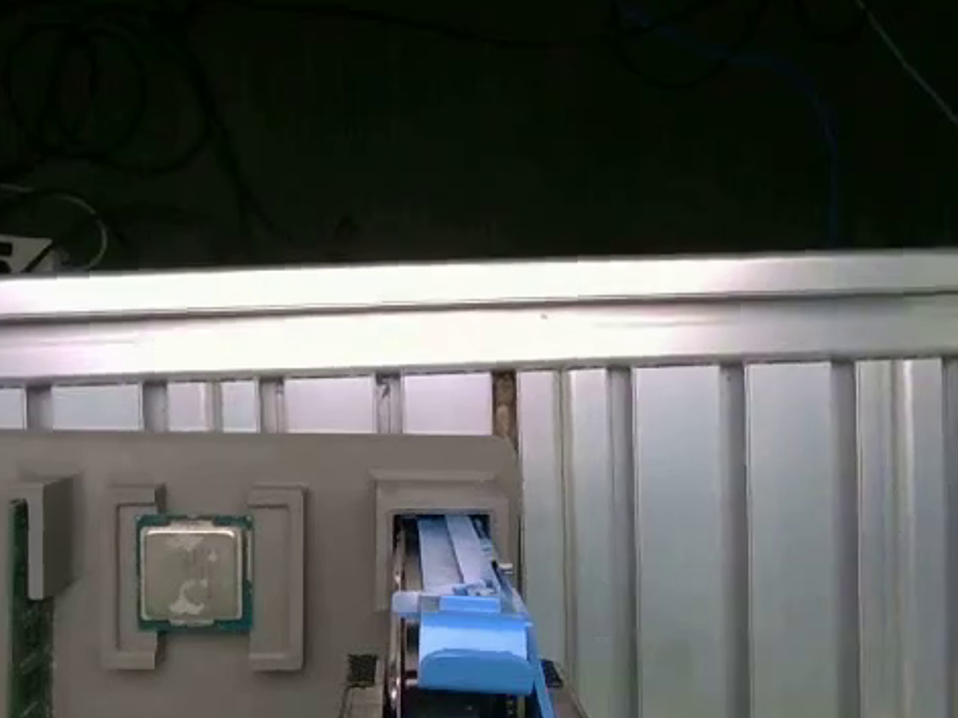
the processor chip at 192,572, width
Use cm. About 3.6 centimeters
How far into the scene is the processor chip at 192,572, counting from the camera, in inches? About 10.1 inches
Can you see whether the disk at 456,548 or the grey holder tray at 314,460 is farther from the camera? The grey holder tray
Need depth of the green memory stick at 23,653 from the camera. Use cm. About 25.0 centimeters
